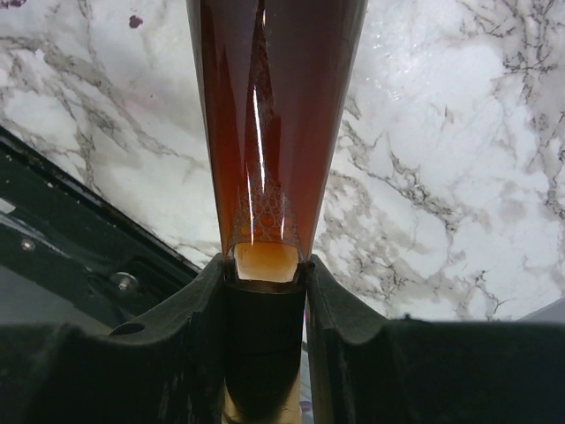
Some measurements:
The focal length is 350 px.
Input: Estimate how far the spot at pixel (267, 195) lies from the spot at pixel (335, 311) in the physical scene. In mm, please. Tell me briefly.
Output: 44 millimetres
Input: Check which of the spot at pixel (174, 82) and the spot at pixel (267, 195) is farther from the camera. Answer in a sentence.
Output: It would be the spot at pixel (174, 82).
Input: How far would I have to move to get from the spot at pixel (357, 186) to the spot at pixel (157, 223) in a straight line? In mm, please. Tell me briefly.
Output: Straight line: 183 millimetres.
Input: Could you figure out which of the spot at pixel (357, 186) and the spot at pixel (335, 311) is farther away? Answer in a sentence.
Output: The farther one is the spot at pixel (357, 186).
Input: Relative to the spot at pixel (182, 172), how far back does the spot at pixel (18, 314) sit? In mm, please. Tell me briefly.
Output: Roughly 93 millimetres farther from the camera.
